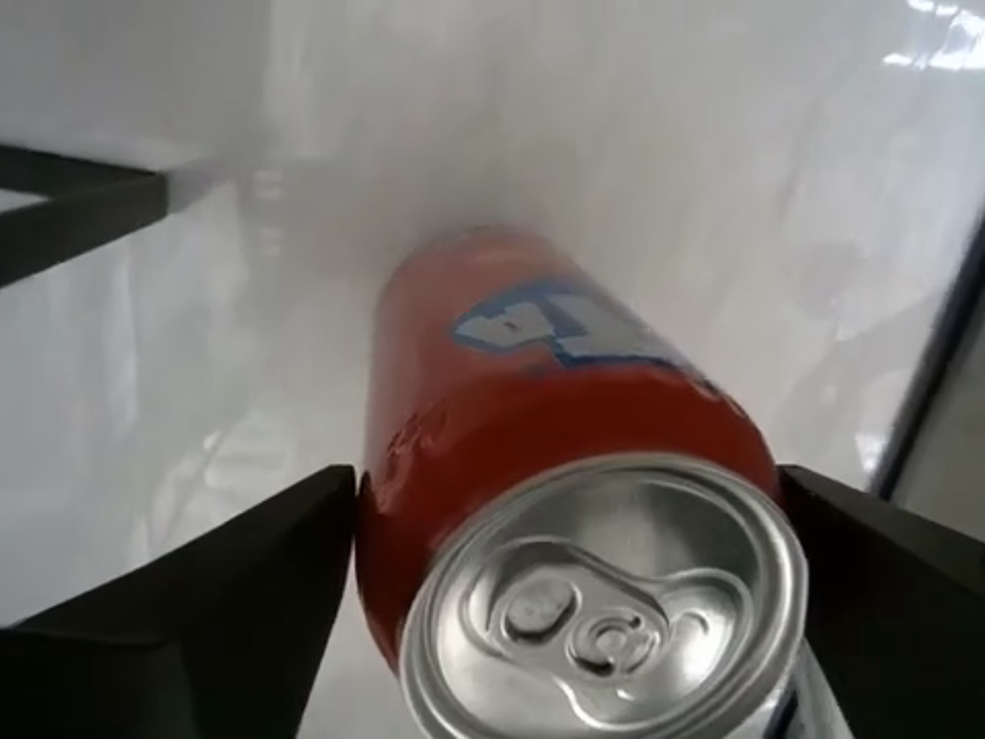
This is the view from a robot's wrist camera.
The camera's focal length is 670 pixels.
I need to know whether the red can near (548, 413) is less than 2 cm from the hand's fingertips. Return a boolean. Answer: False
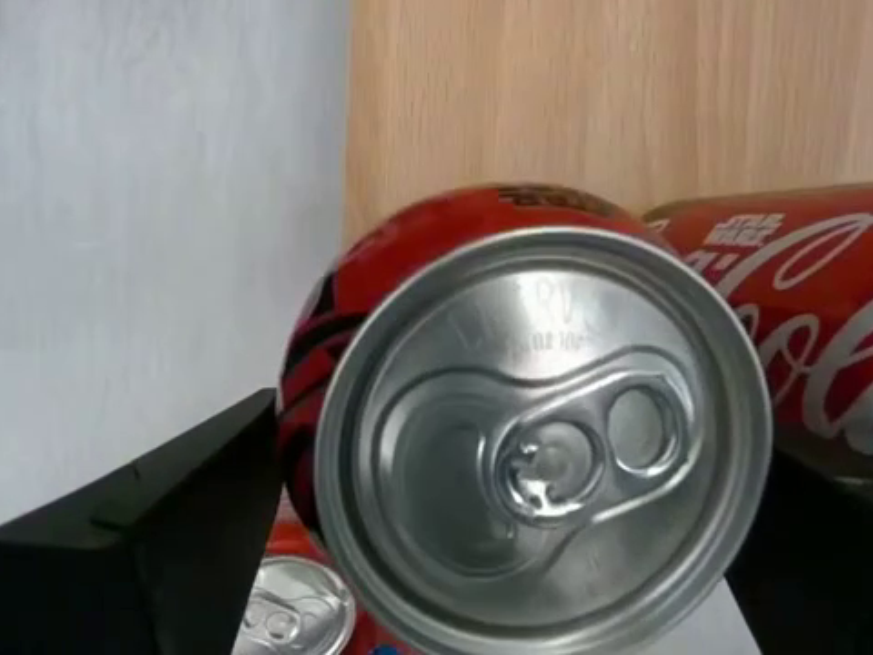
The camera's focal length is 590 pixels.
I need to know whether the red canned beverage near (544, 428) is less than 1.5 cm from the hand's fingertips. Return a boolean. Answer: False
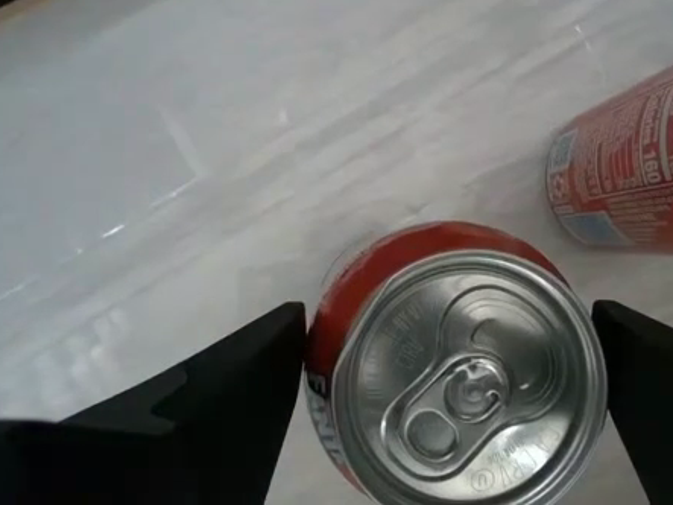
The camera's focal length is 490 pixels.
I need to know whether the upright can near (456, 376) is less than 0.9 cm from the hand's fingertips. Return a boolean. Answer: False
